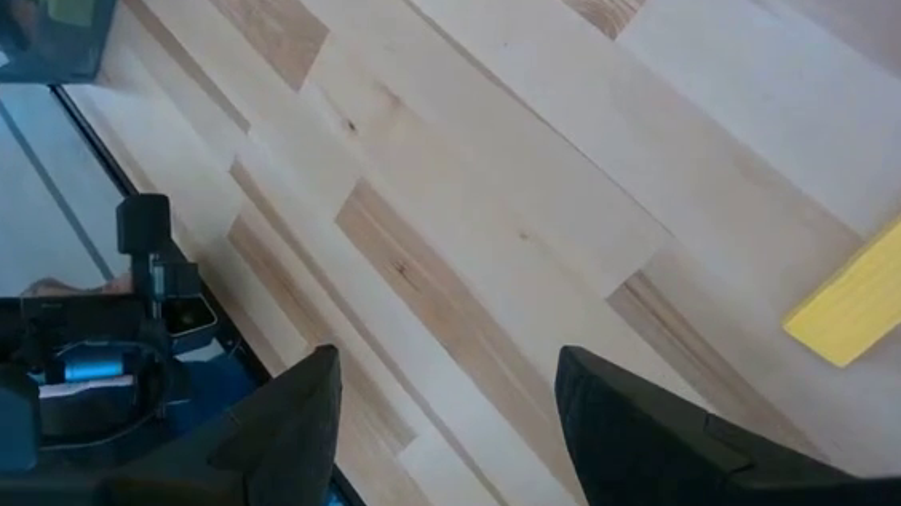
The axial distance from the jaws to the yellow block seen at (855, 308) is 7.7 cm.
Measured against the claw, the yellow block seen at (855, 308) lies right.
